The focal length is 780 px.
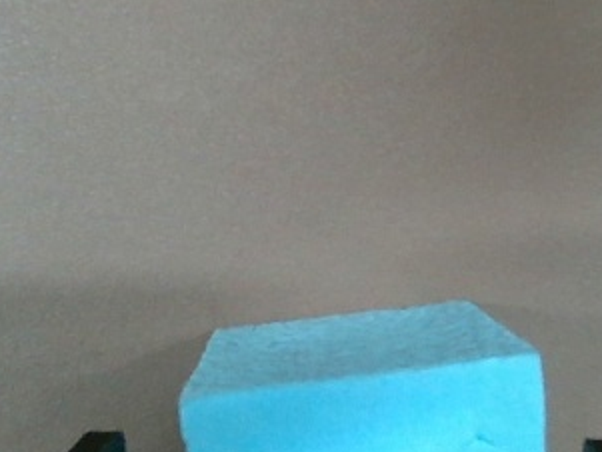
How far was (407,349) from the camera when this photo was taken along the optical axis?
0.136m

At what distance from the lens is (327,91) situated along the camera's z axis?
0.176 meters

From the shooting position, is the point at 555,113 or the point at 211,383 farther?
the point at 555,113

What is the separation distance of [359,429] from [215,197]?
0.074 meters

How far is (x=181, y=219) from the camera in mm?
178

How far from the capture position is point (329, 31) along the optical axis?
0.574 ft

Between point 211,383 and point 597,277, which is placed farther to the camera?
point 597,277

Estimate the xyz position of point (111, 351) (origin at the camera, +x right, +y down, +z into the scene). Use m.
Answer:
(-0.041, 0.027, 0.179)

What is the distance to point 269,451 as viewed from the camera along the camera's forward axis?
0.121 meters

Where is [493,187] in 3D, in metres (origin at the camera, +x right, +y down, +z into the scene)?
(0.045, -0.009, 0.177)

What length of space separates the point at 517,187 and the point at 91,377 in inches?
4.13

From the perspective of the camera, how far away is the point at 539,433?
12.0 cm

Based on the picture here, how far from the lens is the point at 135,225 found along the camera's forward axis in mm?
178

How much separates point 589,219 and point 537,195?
0.014 metres

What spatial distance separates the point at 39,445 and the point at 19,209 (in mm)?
52

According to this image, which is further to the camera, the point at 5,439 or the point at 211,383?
the point at 5,439

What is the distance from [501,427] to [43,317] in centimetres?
10.5

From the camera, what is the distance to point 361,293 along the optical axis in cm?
17.8

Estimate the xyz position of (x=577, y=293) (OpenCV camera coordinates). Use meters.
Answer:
(0.066, 0.016, 0.179)

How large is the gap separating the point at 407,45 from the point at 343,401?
0.293 feet

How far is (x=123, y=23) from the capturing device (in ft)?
0.574
